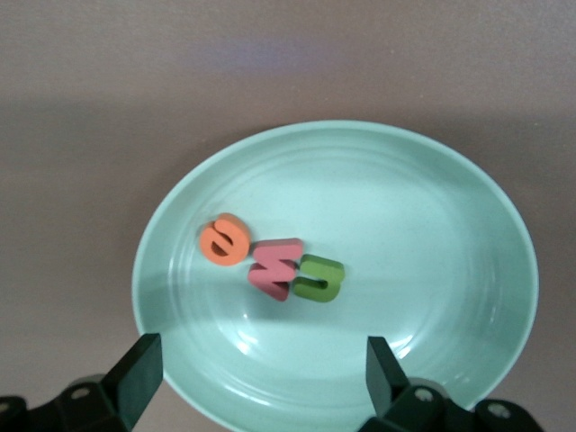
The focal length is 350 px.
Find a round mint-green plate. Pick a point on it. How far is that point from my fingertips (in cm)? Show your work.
Where the fingertips would meet: at (267, 344), depth ~ 16.4 cm
Round mint-green plate: at (430, 242), depth ~ 17.7 cm
Forward = object depth - fingertip depth = 17.7 - 16.4 = 1.3 cm
Right of the fingertips ~ 8.2 cm
Down from the fingertips ~ -4.7 cm
Distance = sqrt(forward**2 + right**2 + down**2) = sqrt(1.3**2 + 8.2**2 + (-4.7)**2) = 9.5 cm
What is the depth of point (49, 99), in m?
0.163
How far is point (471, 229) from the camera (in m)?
0.167
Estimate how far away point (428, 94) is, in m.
0.155
